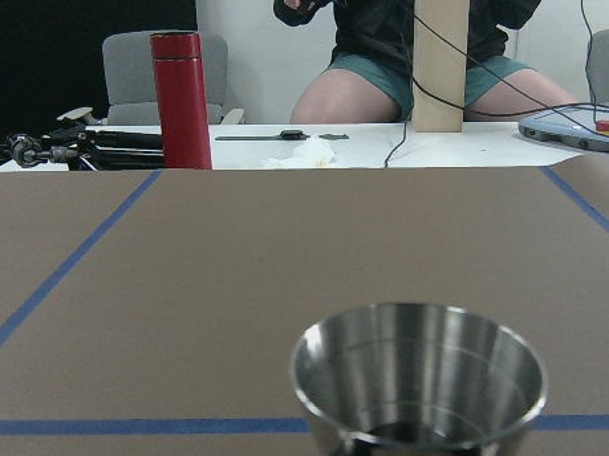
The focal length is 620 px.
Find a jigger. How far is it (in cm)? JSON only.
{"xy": [422, 395], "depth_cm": 19.1}
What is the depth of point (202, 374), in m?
0.316
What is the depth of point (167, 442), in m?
0.270
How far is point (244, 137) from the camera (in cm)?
122.6
